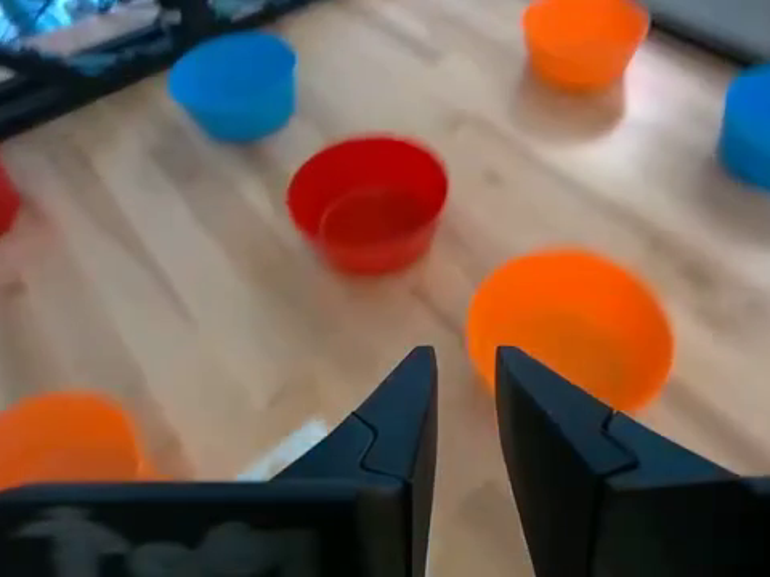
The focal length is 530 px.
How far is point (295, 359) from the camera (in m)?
0.356
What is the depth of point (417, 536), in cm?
7.1
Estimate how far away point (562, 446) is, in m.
0.072
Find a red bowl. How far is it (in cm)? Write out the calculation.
Location: (368, 191)
Opposite edges: (289, 205), (443, 205)
Size in pixels = 443 - 289 = 154 px
Real size ~ 11.5 cm
Distance from the camera = focal length * real size / size in pixels = 530 * 11.5 / 154 = 39.6 cm
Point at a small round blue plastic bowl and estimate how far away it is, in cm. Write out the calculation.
Location: (231, 77)
Opposite edges: (169, 87), (294, 87)
Size in pixels = 294 - 169 = 125 px
Real size ~ 11.3 cm
Distance from the camera = focal length * real size / size in pixels = 530 * 11.3 / 125 = 47.9 cm
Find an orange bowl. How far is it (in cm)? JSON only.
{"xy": [563, 306], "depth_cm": 35.8}
